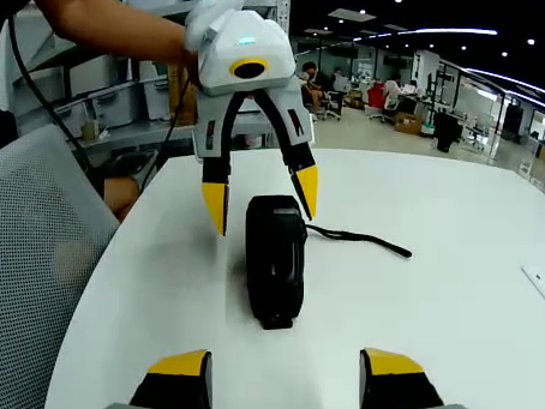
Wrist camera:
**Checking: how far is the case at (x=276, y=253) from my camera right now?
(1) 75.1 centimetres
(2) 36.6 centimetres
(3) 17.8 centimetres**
(3) 17.8 centimetres

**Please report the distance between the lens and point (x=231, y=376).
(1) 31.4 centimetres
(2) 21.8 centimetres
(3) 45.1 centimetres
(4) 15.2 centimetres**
(4) 15.2 centimetres

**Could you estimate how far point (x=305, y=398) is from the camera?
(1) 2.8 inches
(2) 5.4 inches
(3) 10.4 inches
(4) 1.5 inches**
(2) 5.4 inches

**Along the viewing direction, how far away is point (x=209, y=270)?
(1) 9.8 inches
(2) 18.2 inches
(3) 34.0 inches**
(1) 9.8 inches

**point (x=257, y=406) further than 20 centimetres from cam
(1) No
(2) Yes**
(1) No

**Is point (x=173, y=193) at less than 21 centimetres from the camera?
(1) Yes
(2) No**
(2) No

